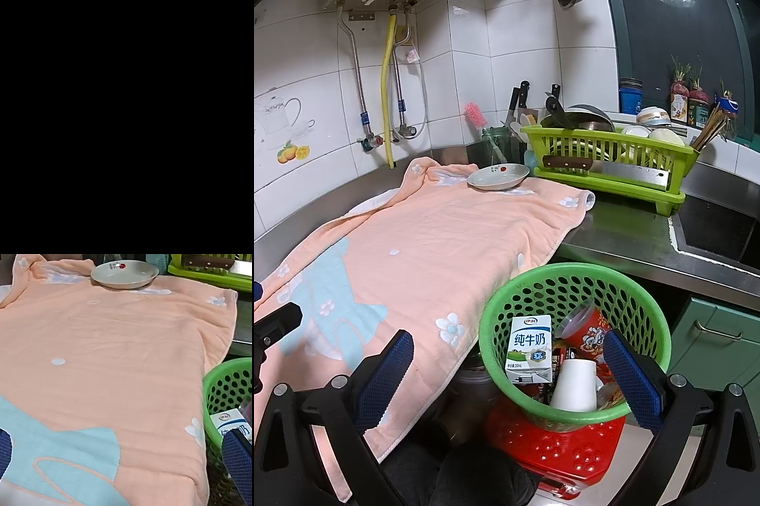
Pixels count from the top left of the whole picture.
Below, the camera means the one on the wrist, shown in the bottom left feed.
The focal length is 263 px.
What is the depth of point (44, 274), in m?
0.739
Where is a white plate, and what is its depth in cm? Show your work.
Position in the image: (125, 274)
Endpoints: (90, 273), (157, 275)
Size in the image = √((157 − 90)² + (275 − 273)²) = 67 px
True size ≈ 18.2 cm
Depth = focal length × true size / size in the image = 263 × 18.2 / 67 = 71.4 cm
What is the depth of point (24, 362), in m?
0.396
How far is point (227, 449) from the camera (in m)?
0.101
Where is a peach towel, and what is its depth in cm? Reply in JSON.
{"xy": [50, 372], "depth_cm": 37.5}
